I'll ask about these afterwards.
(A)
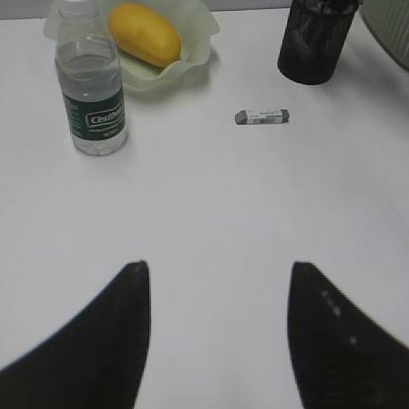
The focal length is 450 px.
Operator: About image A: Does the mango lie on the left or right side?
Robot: Left
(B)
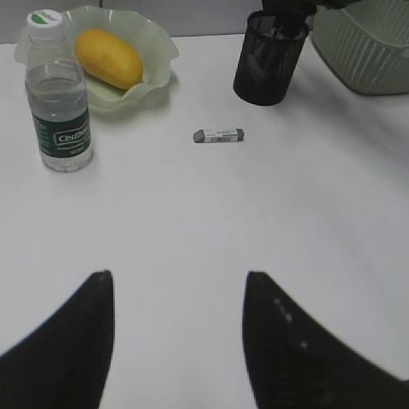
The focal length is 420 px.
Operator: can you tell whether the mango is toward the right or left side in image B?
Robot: Left
